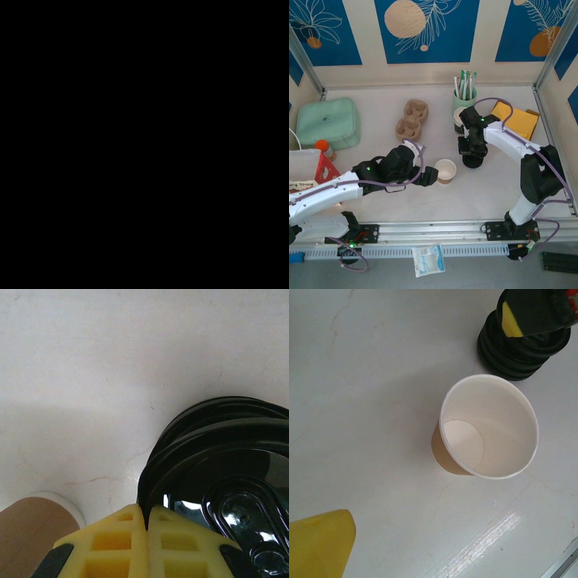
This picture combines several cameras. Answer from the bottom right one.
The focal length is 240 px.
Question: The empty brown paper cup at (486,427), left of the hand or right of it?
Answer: Right.

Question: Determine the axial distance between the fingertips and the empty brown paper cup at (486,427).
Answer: About 17.4 cm.

